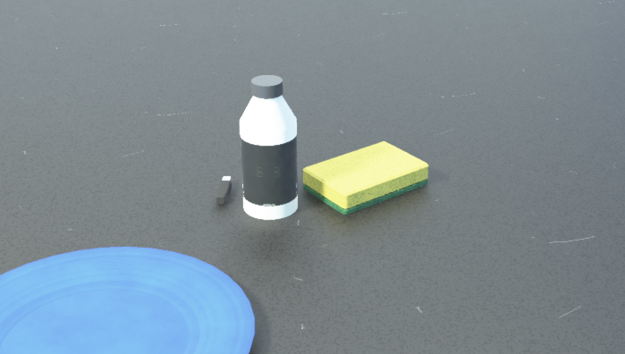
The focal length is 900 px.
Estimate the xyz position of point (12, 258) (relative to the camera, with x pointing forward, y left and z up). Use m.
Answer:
(0.834, 0.279, -0.076)

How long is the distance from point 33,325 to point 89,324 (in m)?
0.046

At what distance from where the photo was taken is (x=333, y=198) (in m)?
0.908

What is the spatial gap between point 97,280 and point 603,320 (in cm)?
43.3

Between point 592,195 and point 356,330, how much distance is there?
0.343 meters

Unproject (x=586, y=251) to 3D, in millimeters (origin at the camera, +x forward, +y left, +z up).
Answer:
(839, -255, -70)

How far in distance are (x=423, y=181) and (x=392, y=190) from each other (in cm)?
4.4

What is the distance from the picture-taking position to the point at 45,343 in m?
0.714

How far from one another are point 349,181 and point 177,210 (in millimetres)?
177

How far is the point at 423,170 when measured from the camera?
94.7 cm

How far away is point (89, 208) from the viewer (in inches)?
36.13

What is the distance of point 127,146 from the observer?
3.448ft

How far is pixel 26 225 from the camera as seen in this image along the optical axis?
888mm

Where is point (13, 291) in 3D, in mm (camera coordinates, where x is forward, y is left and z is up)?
(766, 255, -98)

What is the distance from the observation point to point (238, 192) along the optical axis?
947mm

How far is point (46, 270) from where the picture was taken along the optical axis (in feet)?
2.602

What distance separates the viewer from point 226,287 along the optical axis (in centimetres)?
76.6

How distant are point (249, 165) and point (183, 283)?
0.152 m
